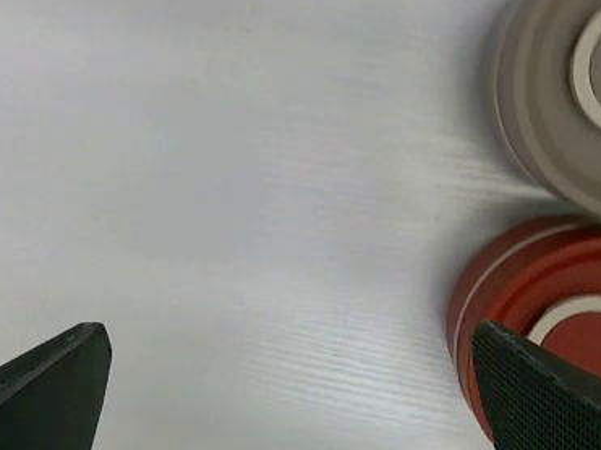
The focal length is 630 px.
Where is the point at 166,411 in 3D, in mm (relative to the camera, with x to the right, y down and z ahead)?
(-76, 105, 349)

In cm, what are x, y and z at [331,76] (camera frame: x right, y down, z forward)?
(1.4, -7.1, 30.8)

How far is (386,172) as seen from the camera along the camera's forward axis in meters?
0.316

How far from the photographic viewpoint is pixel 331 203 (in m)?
0.321

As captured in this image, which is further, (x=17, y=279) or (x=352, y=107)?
(x=17, y=279)

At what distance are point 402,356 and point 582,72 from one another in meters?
0.165

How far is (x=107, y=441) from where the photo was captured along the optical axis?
1.164 ft

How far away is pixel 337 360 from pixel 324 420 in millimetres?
36

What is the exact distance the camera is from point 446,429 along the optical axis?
34.3cm

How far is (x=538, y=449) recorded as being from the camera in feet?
0.357

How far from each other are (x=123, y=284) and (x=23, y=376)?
23.5 centimetres

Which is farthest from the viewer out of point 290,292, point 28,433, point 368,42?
point 290,292

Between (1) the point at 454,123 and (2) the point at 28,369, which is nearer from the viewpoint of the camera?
(2) the point at 28,369

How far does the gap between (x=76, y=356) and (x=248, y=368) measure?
0.729 ft

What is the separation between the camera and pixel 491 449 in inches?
13.53

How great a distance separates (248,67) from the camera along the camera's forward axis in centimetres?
30.9

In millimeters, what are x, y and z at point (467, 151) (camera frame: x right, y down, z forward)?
(81, -35, 312)

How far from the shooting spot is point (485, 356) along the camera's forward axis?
5.54 inches

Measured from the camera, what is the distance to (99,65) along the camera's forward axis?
1.025 ft

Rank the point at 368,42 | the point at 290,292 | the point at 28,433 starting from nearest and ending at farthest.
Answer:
the point at 28,433 < the point at 368,42 < the point at 290,292

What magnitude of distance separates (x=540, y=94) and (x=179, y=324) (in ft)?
0.686

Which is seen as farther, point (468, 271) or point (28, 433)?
point (468, 271)

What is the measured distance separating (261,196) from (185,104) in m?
0.059
